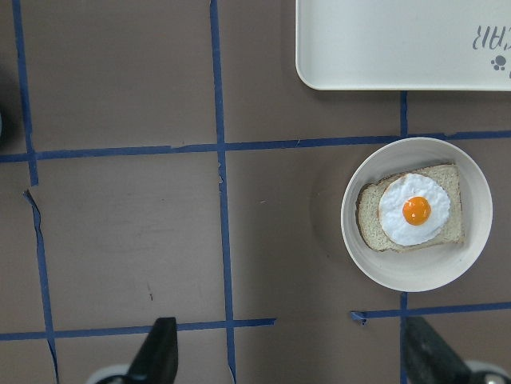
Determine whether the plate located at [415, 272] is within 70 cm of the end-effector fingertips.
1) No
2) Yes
2
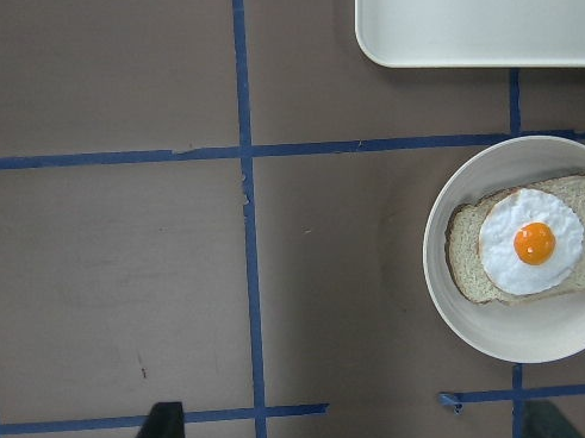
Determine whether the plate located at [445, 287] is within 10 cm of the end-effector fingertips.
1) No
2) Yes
1
